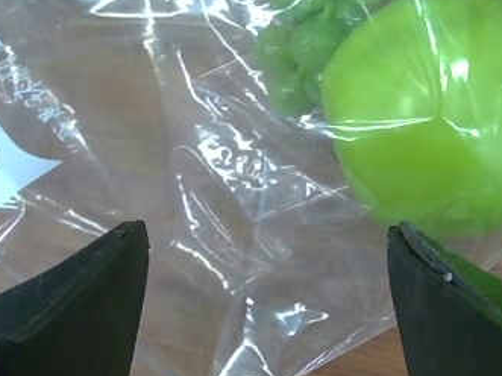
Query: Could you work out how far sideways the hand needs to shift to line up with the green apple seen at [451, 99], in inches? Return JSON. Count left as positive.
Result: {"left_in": -1.9}
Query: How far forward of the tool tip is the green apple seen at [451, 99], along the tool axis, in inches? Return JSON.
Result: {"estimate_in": 1.2}
